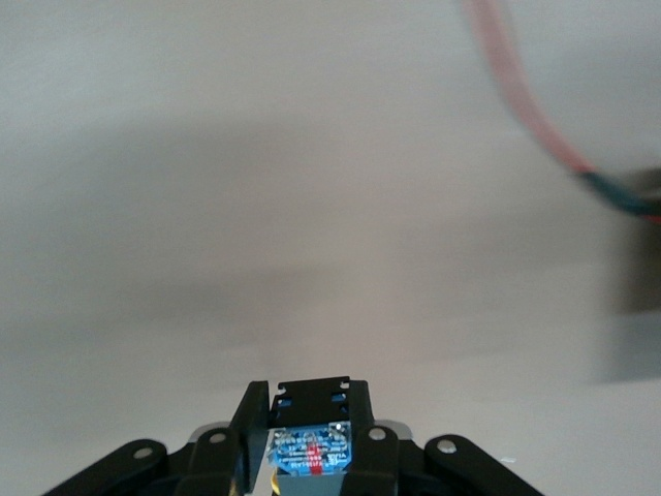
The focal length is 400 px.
> i need the depth for the spot at pixel 50,255
288 millimetres.
> Distance of the spot at pixel 49,357 from camera < 500 millimetres? Write 1 for yes and 0 for no.
1
> distance from camera to the spot at pixel 174,292?
301 millimetres.
> In this image, which is closer: the spot at pixel 327,417 or the spot at pixel 175,380?
The spot at pixel 327,417.
> With the spot at pixel 271,462 as zero, what's the depth of the spot at pixel 316,313?
165 millimetres.
> how far is it the spot at pixel 271,462 to the spot at pixel 316,313
168 millimetres.
> how far is the spot at pixel 49,357 from the spot at pixel 174,292 in real life
127 millimetres.
